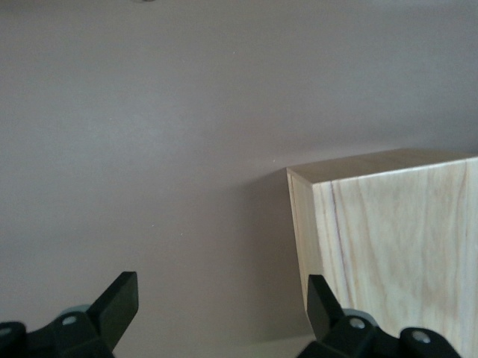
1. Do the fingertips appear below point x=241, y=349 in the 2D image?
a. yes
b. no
b. no
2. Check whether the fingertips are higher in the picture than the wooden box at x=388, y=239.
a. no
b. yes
a. no
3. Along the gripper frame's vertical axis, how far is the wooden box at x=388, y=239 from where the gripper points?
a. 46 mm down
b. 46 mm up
a. 46 mm down
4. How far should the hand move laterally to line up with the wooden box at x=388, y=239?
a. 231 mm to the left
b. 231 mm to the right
b. 231 mm to the right
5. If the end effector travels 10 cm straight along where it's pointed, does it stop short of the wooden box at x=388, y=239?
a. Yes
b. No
a. Yes
